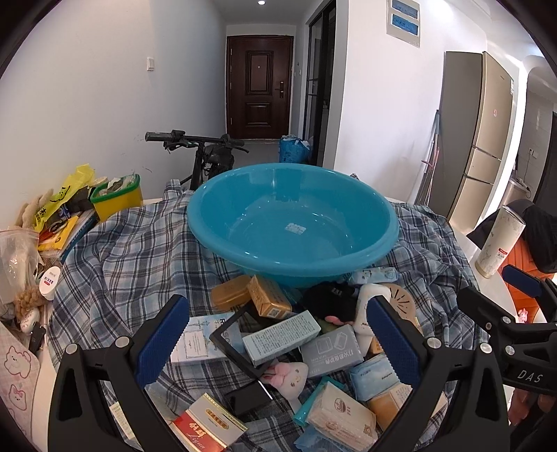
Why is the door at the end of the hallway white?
It isn't white; it's dark brown
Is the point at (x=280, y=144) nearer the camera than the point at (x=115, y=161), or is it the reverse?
point at (x=115, y=161)
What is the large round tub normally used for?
Holding water or washing things
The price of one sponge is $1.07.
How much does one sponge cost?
$1.07
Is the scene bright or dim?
Bright
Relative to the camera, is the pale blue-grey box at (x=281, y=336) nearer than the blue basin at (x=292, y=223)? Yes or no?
yes
